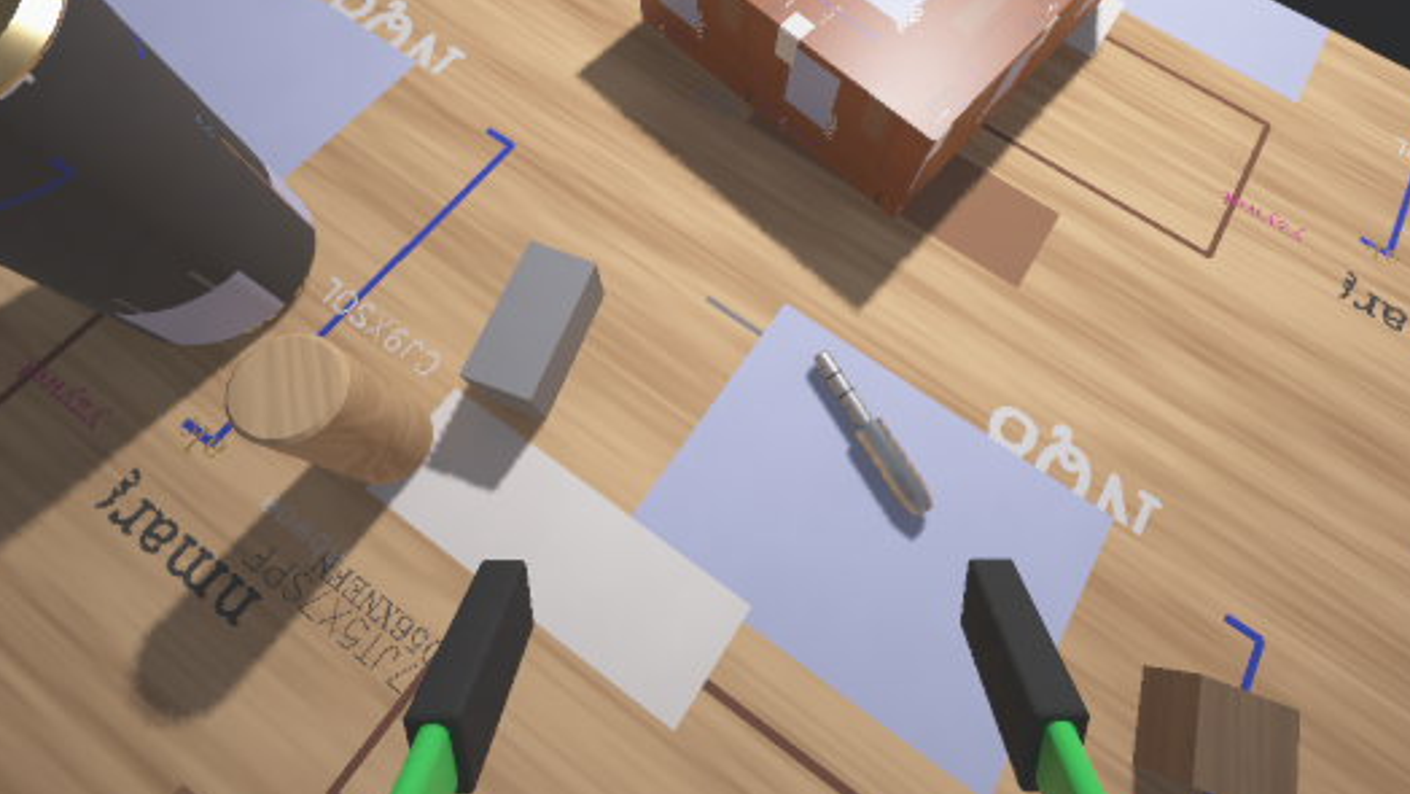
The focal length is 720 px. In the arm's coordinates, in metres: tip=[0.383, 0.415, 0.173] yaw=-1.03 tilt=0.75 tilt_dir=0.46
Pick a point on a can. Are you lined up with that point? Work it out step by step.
Can: at (73, 141)
Spot straight below the gripper: (726, 593)
Offset right in the picture: about -0.152 m
Offset up in the picture: about 0.094 m
Picture right, in the arm's axes = (cos(yaw), sin(yaw)) = (cos(-1.03), sin(-1.03)) = (0.515, -0.857)
Picture up, in the arm's axes = (-sin(yaw), cos(yaw)) = (0.857, 0.515)
Move = offset right * picture right + offset up * picture up = -0.152 * (0.515, -0.857) + 0.094 * (0.857, 0.515) = (0.002, 0.179) m
New position = tip + move = (0.383, 0.415) + (0.002, 0.179) = (0.385, 0.594) m
Distance to move = sqrt(0.002^2 + 0.179^2) = 0.179 m
Lined up (within 0.02 m)? 0.179 >= 0.02, so no
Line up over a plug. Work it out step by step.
Plug: at (878, 442)
Spot straight below the gripper: (726, 593)
Offset right in the picture: about 0.050 m
Offset up in the picture: about 0.046 m
Picture right, in the arm's axes = (cos(yaw), sin(yaw)) = (cos(-1.03), sin(-1.03)) = (0.515, -0.857)
Picture up, in the arm's axes = (-sin(yaw), cos(yaw)) = (0.857, 0.515)
Move = offset right * picture right + offset up * picture up = 0.050 * (0.515, -0.857) + 0.046 * (0.857, 0.515) = (0.065, -0.019) m
New position = tip + move = (0.383, 0.415) + (0.065, -0.019) = (0.448, 0.396) m
Distance to move = sqrt(0.065^2 + (-0.019)^2) = 0.068 m
Lined up to begin with (within 0.02 m)? 0.068 >= 0.02, so no
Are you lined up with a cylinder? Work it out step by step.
Cylinder: at (326, 410)
Spot straight below the gripper: (726, 593)
Offset right in the picture: about -0.101 m
Offset up in the picture: about 0.041 m
Picture right, in the arm's axes = (cos(yaw), sin(yaw)) = (cos(-1.03), sin(-1.03)) = (0.515, -0.857)
Picture up, in the arm's axes = (-sin(yaw), cos(yaw)) = (0.857, 0.515)
Move = offset right * picture right + offset up * picture up = -0.101 * (0.515, -0.857) + 0.041 * (0.857, 0.515) = (-0.017, 0.108) m
New position = tip + move = (0.383, 0.415) + (-0.017, 0.108) = (0.366, 0.523) m
Distance to move = sqrt((-0.017)^2 + 0.108^2) = 0.109 m
Lined up (within 0.02 m)? 0.109 >= 0.02, so no
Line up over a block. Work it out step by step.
Block: at (536, 329)
Spot straight below the gripper: (726, 593)
Offset right in the picture: about -0.062 m
Offset up in the picture: about 0.077 m
Picture right, in the arm's axes = (cos(yaw), sin(yaw)) = (cos(-1.03), sin(-1.03)) = (0.515, -0.857)
Picture up, in the arm's axes = (-sin(yaw), cos(yaw)) = (0.857, 0.515)
Move = offset right * picture right + offset up * picture up = -0.062 * (0.515, -0.857) + 0.077 * (0.857, 0.515) = (0.034, 0.093) m
New position = tip + move = (0.383, 0.415) + (0.034, 0.093) = (0.417, 0.508) m
Distance to move = sqrt(0.034^2 + 0.093^2) = 0.099 m
Lined up to begin with (within 0.02 m)? 0.099 >= 0.02, so no
